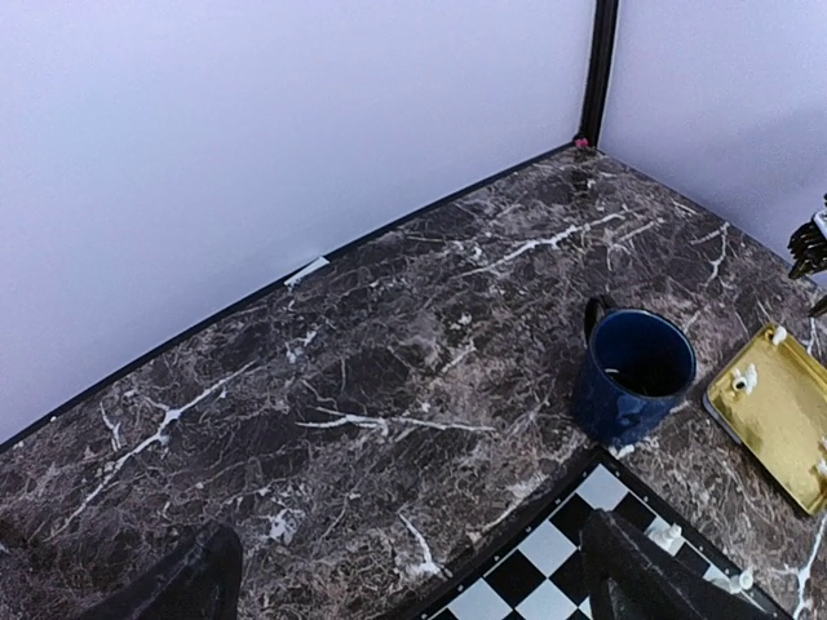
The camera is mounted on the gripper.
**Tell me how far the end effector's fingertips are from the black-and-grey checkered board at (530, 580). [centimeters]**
Roughly 23 cm

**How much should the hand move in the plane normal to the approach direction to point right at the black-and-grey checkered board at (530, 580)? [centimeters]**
Right by 8 cm; down by 19 cm

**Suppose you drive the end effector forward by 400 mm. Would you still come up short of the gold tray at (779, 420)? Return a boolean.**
False

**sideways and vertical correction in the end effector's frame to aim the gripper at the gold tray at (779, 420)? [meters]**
Right by 0.37 m; down by 0.14 m

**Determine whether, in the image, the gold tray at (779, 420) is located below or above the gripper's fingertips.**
Above

